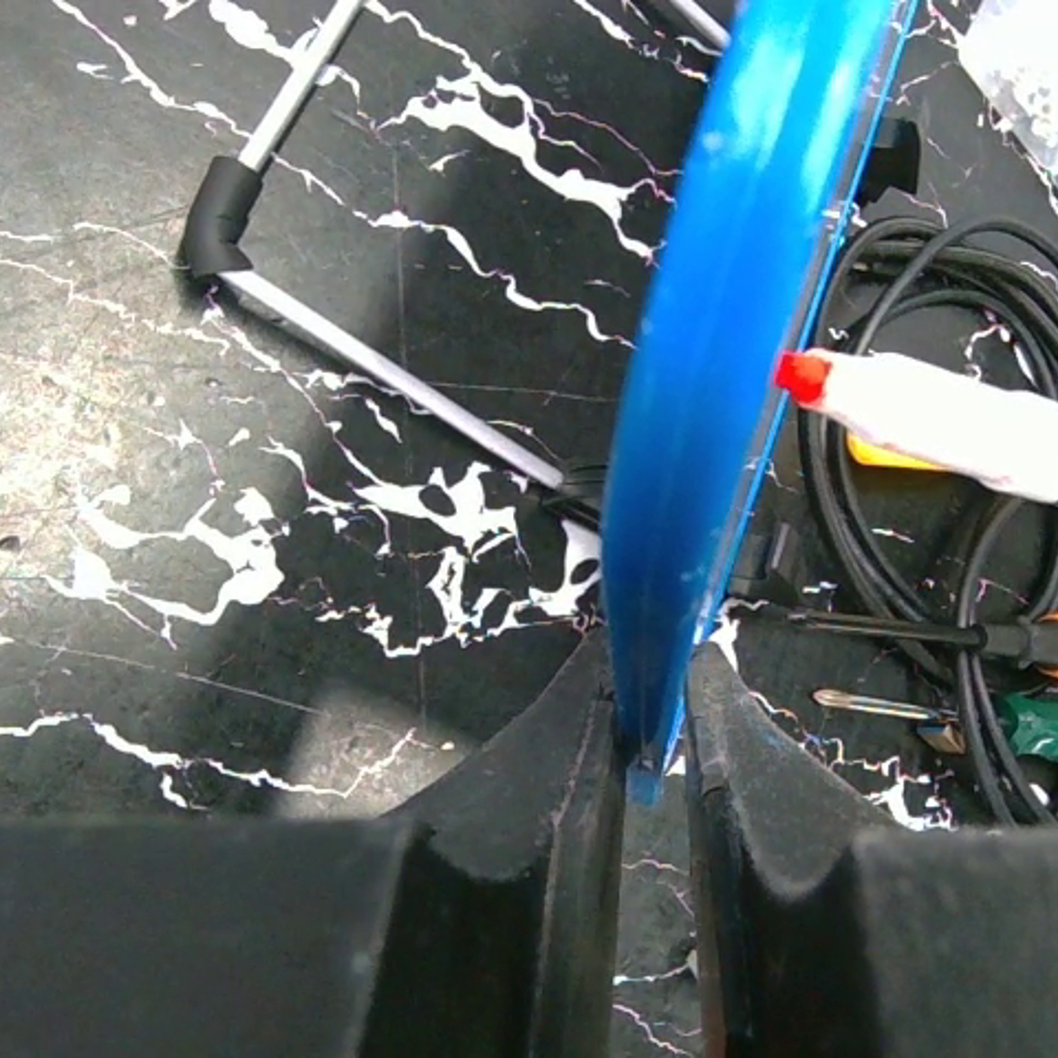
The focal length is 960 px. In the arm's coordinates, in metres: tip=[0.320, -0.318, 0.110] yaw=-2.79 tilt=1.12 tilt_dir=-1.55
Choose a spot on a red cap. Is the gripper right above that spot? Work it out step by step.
Red cap: at (799, 369)
Spot straight below the gripper: (436, 656)
Error right in the picture ≈ -0.034 m (measured in the arm's xy plane; from this camera angle, the point appears right of the landing spot)
Error up in the picture ≈ 0.021 m
Picture right, in the arm's axes = (cos(yaw), sin(yaw)) = (cos(-2.79), sin(-2.79)) = (-0.939, -0.344)
Picture up, in the arm's axes = (-sin(yaw), cos(yaw)) = (0.344, -0.939)
Move = error right × picture right + error up × picture up = -0.034 × (-0.939, -0.344) + 0.021 × (0.344, -0.939) = (0.039, -0.008) m
Target = tip + move = (0.320, -0.318) + (0.039, -0.008) = (0.359, -0.326) m
Distance to move = √(0.039² + (-0.008)²) = 0.040 m
Lined up (within 0.02 m)? 0.040 ≥ 0.02, so no
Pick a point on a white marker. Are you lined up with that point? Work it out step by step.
White marker: at (1045, 452)
Spot straight below the gripper: (436, 656)
Error right in the picture ≈ -0.005 m (measured in the arm's xy plane; from this camera angle, the point appears right of the landing spot)
Error up in the picture ≈ 0.018 m
Picture right, in the arm's axes = (cos(yaw), sin(yaw)) = (cos(-2.79), sin(-2.79)) = (-0.939, -0.344)
Picture up, in the arm's axes = (-sin(yaw), cos(yaw)) = (0.344, -0.939)
Move = error right × picture right + error up × picture up = -0.005 × (-0.939, -0.344) + 0.018 × (0.344, -0.939) = (0.011, -0.015) m
Target = tip + move = (0.320, -0.318) + (0.011, -0.015) = (0.331, -0.333) m
Distance to move = √(0.011² + (-0.015)²) = 0.019 m
Lined up (within 0.02 m)? 0.019 < 0.02, so yes
